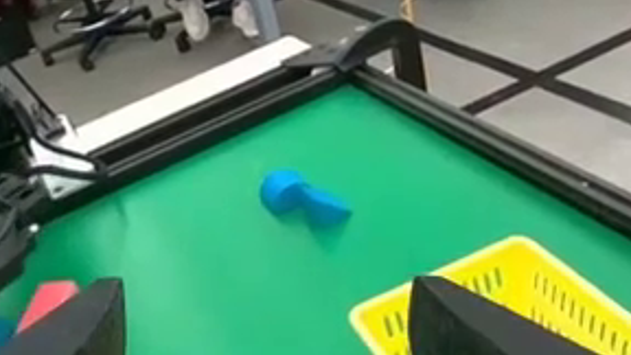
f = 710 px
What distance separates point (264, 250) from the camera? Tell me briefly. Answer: Approximately 22.0 inches.
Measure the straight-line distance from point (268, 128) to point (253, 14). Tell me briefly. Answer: 97.6 inches
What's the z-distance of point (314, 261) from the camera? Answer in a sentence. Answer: I'd say 21.0 inches.
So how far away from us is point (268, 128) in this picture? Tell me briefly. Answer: Close to 28.4 inches.
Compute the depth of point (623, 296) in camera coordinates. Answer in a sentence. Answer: Its depth is about 17.9 inches.
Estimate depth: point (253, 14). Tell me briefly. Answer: Roughly 122.1 inches.
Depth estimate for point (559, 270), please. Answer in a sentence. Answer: I'd say 15.7 inches.
